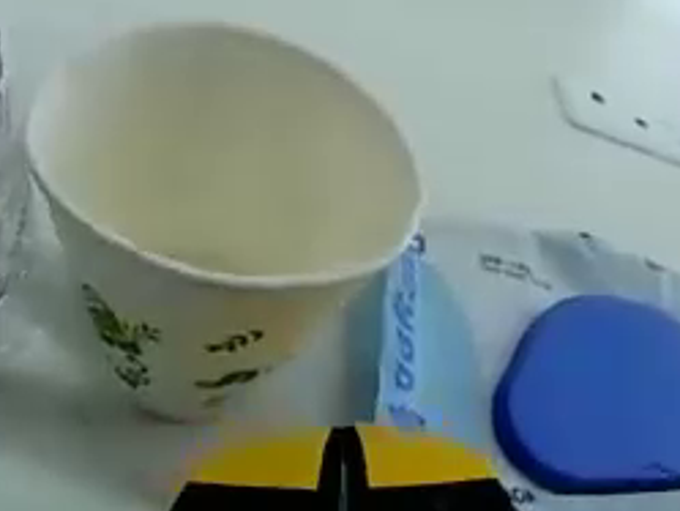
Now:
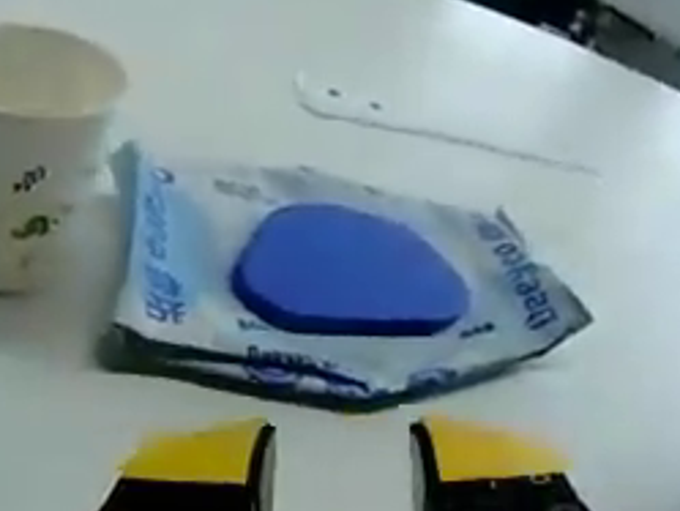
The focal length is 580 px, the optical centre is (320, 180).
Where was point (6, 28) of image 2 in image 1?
[196, 30]
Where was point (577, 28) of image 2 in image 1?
out of view
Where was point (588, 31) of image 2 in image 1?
out of view
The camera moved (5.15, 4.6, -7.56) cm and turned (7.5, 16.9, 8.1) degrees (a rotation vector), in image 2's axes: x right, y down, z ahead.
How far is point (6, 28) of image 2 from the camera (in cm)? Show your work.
Match in image 1: (196, 30)
Lens distortion: too large to triangulate
Estimated depth ≈ 18.9 cm
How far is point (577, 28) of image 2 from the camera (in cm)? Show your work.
Match in image 1: out of view, so can't triangulate
Estimated depth ≈ 260.5 cm
